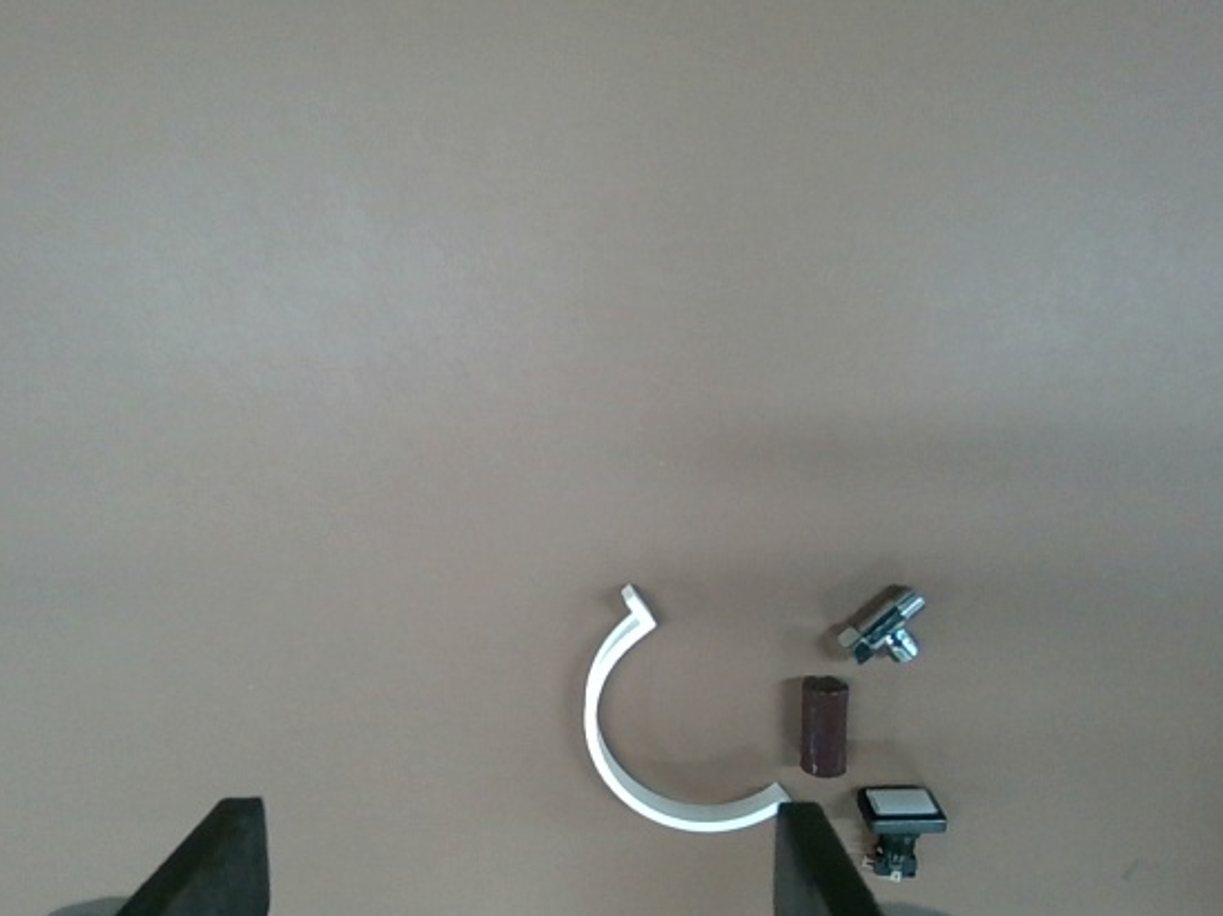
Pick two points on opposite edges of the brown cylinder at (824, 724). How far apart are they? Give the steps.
Actual size ~ 6.6 cm
Edge pixels: (823, 776), (825, 676)
Size in pixels = sqrt((825 - 823)**2 + (776 - 676)**2) = 100 px
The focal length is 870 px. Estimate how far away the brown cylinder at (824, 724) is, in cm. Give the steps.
Distance = focal length * actual size / size in pixels = 870 * 6.6 / 100 = 57.4 cm
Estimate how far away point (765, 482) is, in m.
0.56
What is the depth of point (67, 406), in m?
0.56
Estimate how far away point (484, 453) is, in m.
0.56
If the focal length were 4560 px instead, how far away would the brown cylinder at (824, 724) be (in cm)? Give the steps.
Distance = focal length * actual size / size in pixels = 4560 * 6.6 / 100 = 301.0 cm
